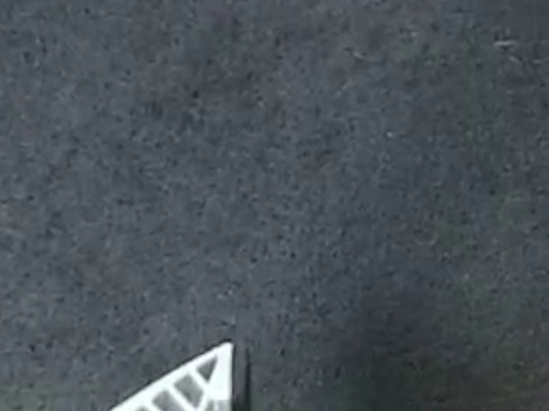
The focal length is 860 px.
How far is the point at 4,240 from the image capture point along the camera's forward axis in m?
0.158

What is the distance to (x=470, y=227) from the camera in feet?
0.496

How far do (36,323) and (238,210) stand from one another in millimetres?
42

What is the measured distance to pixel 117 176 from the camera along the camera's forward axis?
15.7 centimetres

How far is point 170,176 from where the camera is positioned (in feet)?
0.513

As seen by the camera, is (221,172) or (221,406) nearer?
(221,406)

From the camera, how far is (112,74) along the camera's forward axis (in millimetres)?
159

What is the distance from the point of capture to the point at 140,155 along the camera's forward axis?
157 mm

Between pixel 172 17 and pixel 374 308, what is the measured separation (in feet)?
0.211

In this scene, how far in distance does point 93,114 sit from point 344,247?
52mm

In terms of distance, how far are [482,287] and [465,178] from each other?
20 millimetres

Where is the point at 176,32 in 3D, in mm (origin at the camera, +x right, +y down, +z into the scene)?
(-18, -31, 158)

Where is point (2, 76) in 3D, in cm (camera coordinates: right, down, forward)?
(-5.0, -2.4, 16.0)

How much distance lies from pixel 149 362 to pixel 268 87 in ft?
0.178

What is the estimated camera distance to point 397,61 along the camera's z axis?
15.4 cm

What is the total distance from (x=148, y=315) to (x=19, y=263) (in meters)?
0.026

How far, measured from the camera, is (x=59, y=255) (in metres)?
0.157

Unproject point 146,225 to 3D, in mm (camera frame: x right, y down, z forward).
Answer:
(-23, 4, 156)

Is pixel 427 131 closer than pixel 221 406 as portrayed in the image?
No

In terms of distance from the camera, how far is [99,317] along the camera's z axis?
0.510 feet

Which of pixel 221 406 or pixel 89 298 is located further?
pixel 89 298
